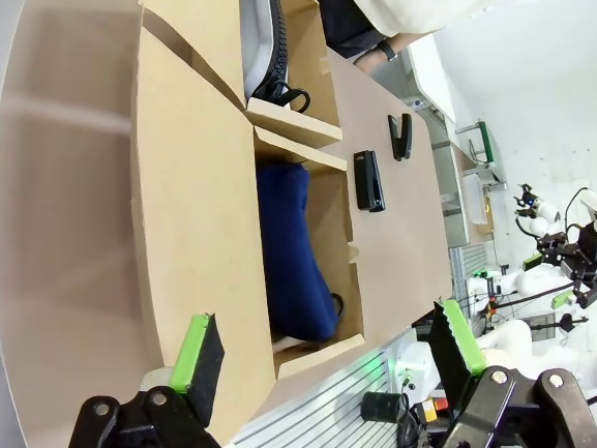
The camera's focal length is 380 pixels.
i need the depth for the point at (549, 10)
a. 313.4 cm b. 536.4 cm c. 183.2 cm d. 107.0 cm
c

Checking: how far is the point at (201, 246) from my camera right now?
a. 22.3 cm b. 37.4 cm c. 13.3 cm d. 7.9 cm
a

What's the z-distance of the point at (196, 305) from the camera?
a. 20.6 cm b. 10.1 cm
a

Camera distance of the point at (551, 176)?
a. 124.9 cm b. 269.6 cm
b

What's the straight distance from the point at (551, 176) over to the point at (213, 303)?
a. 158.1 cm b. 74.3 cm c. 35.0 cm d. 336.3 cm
d

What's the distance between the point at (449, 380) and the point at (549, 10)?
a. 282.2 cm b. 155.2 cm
a

